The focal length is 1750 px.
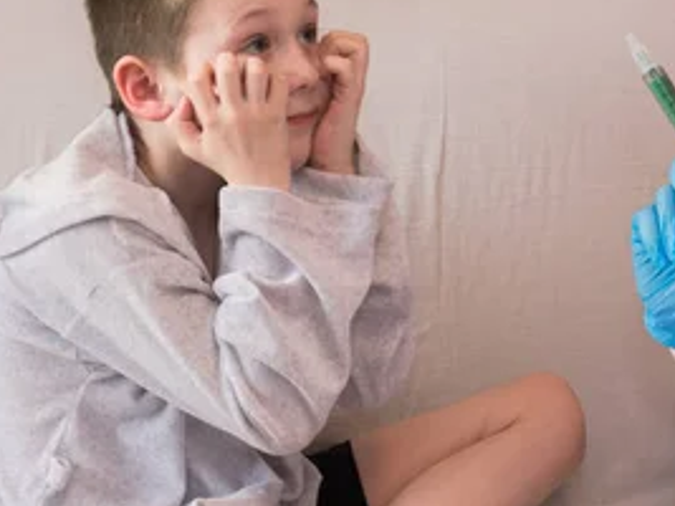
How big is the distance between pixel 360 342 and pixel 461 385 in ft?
0.73

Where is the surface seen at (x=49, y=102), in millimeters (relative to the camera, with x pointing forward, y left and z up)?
(1872, 307, 160)

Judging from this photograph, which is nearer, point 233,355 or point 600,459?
point 233,355

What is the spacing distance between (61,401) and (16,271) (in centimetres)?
12

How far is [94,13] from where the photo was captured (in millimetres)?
1695

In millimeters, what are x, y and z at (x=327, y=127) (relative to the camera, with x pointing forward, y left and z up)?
(1644, 10, 118)

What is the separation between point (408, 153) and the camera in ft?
6.07

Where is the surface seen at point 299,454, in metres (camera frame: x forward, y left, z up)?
(1.72, 0.04, -0.19)

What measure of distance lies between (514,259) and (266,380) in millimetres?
426

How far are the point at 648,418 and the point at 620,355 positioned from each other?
0.24 feet

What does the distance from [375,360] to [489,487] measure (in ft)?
0.56

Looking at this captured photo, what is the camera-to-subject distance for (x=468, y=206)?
1848 millimetres

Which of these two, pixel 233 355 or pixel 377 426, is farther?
pixel 377 426

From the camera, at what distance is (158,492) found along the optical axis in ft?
5.22

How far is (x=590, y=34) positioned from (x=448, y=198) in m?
0.24

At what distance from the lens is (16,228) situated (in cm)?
159

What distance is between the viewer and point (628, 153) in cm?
185

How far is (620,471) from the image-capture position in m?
1.83

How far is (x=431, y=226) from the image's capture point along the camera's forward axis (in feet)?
6.05

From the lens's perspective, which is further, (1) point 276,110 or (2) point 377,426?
(2) point 377,426

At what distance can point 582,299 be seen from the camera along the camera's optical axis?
1840 mm
